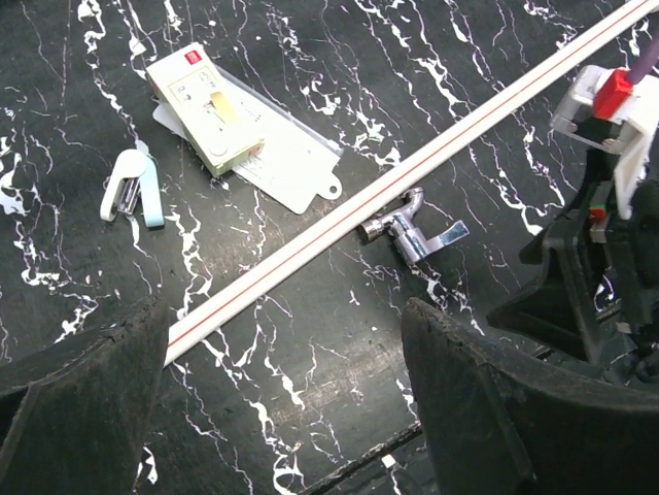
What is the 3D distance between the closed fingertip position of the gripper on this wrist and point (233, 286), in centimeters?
24.7

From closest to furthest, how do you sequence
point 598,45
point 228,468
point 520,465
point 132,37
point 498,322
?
point 520,465 < point 498,322 < point 228,468 < point 132,37 < point 598,45

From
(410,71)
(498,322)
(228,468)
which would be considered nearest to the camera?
(498,322)

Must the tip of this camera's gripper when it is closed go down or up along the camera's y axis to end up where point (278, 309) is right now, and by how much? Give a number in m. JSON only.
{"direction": "down", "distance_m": 0.039}

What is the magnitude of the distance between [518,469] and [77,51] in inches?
19.08

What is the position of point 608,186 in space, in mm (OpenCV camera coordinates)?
(160, -35, 271)

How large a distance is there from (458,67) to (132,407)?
0.50m

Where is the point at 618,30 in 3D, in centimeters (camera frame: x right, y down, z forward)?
(33.2, -25.0, 54.2)

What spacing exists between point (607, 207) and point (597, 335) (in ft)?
0.27

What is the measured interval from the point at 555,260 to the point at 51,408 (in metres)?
0.26

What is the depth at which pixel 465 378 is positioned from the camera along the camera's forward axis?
96 mm

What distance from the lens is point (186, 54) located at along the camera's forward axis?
389mm

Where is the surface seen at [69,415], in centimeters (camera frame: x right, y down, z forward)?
(-4.8, 3.1, 7.7)

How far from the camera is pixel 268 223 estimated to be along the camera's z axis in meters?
0.42

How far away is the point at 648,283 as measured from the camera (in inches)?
10.68

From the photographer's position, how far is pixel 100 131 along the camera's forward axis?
1.310 feet

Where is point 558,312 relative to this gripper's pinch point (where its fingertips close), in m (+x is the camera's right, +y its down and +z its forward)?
(0.160, 0.022, 0.146)

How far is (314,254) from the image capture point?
0.41 m

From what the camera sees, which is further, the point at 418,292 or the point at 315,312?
the point at 418,292

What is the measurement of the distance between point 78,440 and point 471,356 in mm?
80

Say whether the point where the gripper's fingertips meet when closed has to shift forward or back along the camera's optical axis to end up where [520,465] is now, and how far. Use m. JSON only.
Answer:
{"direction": "back", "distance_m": 0.074}

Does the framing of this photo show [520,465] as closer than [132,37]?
Yes

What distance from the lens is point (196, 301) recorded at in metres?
0.40

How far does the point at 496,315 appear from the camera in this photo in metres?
0.34

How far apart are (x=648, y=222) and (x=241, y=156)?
11.67 inches

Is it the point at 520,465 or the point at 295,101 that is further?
the point at 295,101

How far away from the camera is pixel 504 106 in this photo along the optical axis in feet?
1.63
